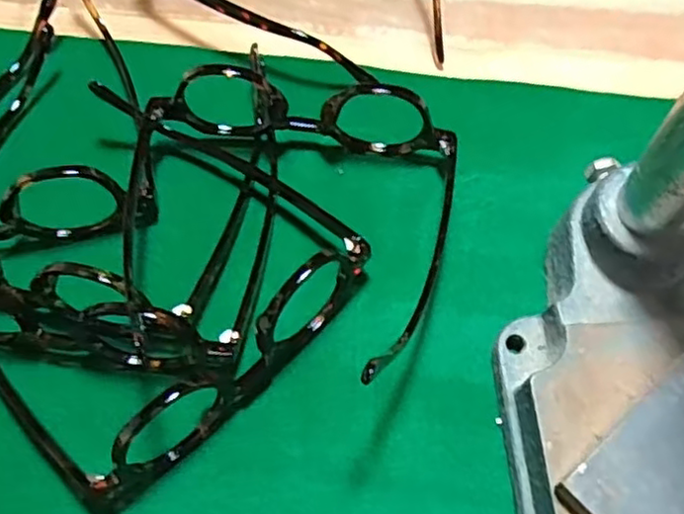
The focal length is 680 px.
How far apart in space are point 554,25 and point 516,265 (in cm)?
15.0

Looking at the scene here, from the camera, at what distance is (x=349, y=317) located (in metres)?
0.283

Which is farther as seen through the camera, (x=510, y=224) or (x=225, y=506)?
(x=510, y=224)

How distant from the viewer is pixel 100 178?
0.279 m

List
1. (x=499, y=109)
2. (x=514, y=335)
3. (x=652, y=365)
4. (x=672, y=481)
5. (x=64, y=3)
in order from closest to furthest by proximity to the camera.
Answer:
(x=672, y=481), (x=652, y=365), (x=514, y=335), (x=499, y=109), (x=64, y=3)

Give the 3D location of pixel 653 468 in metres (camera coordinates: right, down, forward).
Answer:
(0.099, 0.067, 0.216)

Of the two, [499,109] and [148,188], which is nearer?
[148,188]

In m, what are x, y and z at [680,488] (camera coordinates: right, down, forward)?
(0.106, 0.073, 0.214)

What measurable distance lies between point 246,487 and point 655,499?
0.139 m

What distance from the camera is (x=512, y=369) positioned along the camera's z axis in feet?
0.865

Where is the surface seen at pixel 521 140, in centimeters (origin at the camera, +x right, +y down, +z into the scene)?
(8.5, -5.5, 32.5)

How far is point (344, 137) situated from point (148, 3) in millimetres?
144

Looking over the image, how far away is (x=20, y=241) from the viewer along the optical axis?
0.296m

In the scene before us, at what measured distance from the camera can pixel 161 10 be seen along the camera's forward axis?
1.198 feet

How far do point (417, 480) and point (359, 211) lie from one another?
0.118m

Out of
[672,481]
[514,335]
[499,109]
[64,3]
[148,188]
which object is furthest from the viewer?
[64,3]

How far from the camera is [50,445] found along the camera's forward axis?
253 millimetres

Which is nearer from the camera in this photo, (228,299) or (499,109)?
(228,299)

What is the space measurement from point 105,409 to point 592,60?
285 mm

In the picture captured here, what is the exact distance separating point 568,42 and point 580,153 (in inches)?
2.95

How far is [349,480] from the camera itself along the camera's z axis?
0.253 m

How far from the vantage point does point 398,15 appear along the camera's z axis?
0.366 m

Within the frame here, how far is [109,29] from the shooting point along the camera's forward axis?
352 millimetres
